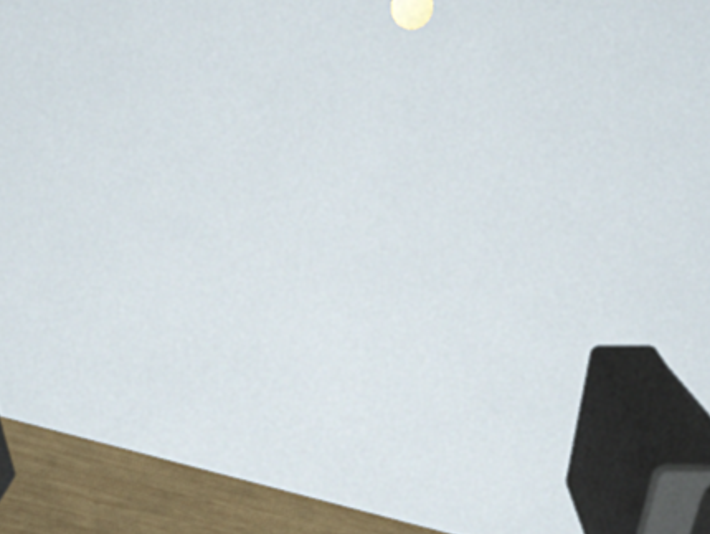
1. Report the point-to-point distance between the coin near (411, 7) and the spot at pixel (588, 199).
145 mm
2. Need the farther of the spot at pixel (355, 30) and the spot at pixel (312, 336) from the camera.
the spot at pixel (312, 336)
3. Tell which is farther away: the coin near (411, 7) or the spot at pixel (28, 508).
the spot at pixel (28, 508)
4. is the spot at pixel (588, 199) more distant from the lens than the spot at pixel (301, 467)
no
